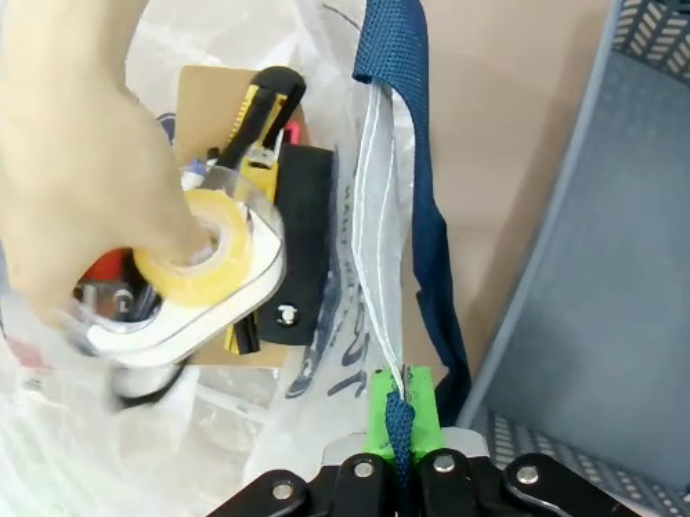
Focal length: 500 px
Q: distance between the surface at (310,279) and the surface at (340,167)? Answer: approximately 0.055 meters
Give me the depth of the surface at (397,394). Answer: approximately 0.126 meters
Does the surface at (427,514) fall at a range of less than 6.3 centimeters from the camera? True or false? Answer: false
